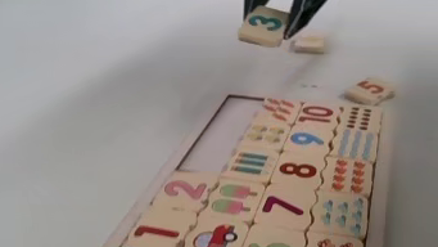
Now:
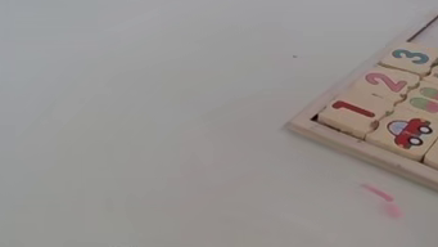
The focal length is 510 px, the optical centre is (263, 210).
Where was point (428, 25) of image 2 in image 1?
[219, 110]
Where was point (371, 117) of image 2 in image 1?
[176, 237]
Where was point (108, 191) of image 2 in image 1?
out of view
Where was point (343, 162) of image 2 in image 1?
out of view
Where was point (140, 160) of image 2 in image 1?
out of view
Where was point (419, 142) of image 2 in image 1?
out of view
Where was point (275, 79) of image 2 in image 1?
[72, 212]
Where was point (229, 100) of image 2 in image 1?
out of view
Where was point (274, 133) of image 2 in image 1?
out of view
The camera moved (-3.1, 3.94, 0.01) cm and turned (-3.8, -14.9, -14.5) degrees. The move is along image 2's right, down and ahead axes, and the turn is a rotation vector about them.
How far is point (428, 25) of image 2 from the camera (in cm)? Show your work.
Match in image 1: (219, 110)
Lens distortion: small
With the camera's turn undone = (219, 110) rotated by (3.8, 14.9, 14.5) degrees = (384, 81)
Disparity in y = 81 - 25 = 56 px
Pixels from centre = 81 - 210 = -129 px
Depth = (focal length * move down - pixels from centre * move ahead) / disparity = (510 * 3.94 - (-129) * 0.01) / 56 = (2009.4 - (-1.29)) / 56 = 2010.69 / 56 = 35.9 cm
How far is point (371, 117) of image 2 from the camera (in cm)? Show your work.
Match in image 1: (176, 237)
Lens distortion: small
With the camera's turn undone = (176, 237) rotated by (3.8, 14.9, 14.5) degrees = (309, 197)
Disparity in y = 197 - 117 = 80 px
Pixels from centre = 197 - 210 = -13 px
Depth = (focal length * move down - pixels from centre * move ahead) / disparity = (510 * 3.94 - (-13) * 0.01) / 80 = (2009.4 - (-0.13)) / 80 = 2009.53 / 80 = 25.1 cm
